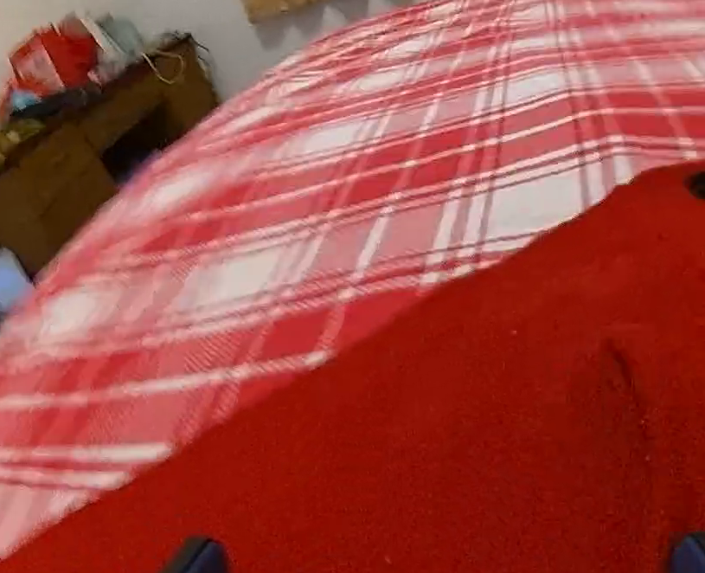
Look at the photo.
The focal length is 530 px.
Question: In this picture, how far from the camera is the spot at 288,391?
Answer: About 192 mm

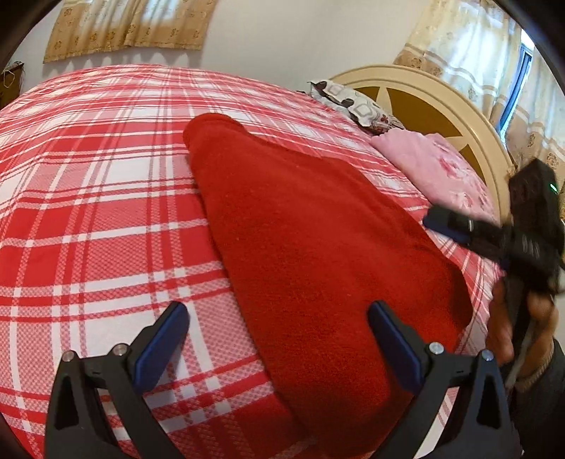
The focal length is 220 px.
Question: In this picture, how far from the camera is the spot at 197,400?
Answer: About 78 mm

